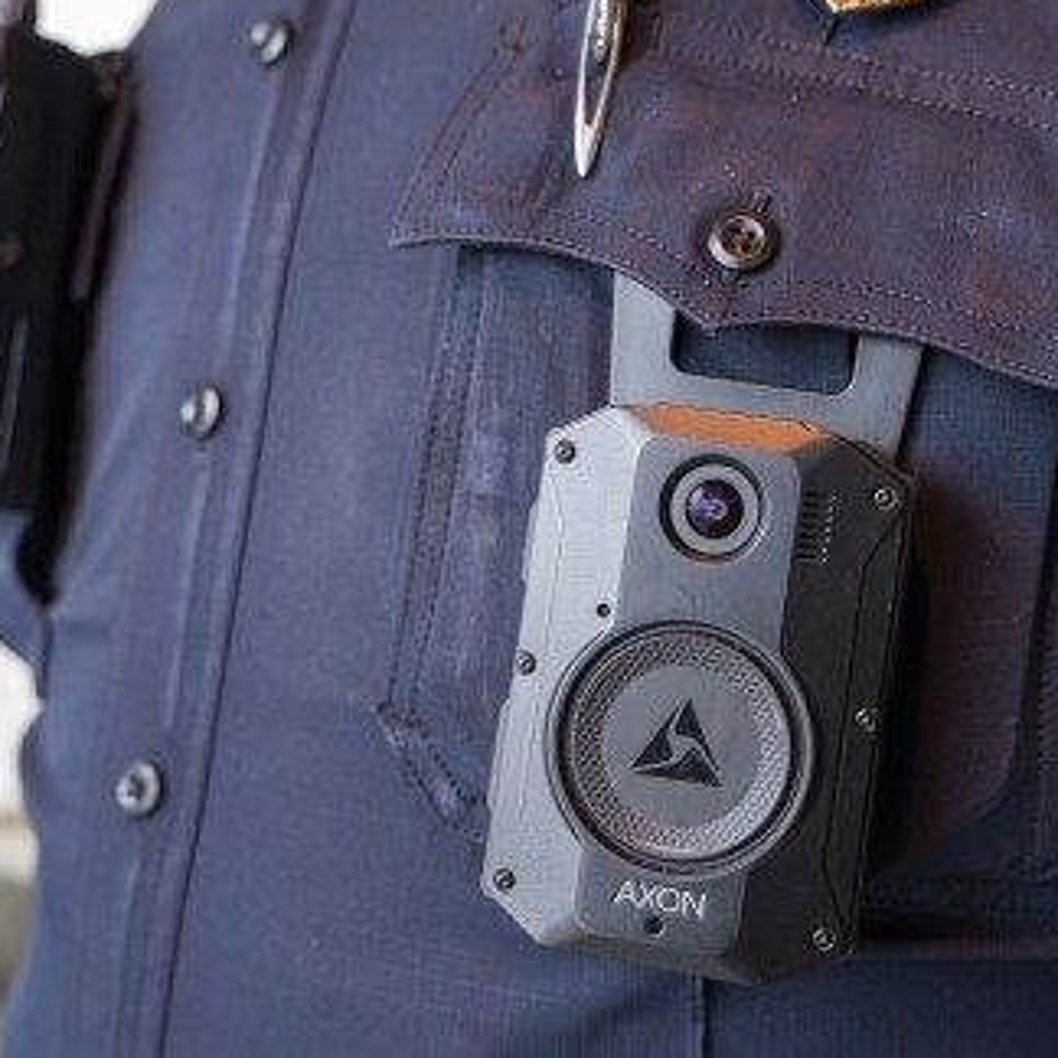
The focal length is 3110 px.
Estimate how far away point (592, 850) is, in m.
0.514
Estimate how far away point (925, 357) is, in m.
0.531
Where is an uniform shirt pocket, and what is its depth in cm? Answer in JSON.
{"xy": [847, 262], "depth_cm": 53.3}
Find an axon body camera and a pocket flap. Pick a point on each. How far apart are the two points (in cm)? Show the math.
Axon body camera: pixel (706, 667), depth ≈ 51.3 cm
Pocket flap: pixel (831, 177), depth ≈ 54.1 cm
Gap in the image plane ≈ 8.6 cm
Depth gap = 54.1 - 51.3 = 2.8 cm
Total distance = √(gap in the image plane² + depth gap²) = √(8.6² + 2.8²) = 9.0 cm
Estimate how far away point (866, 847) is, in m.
0.516
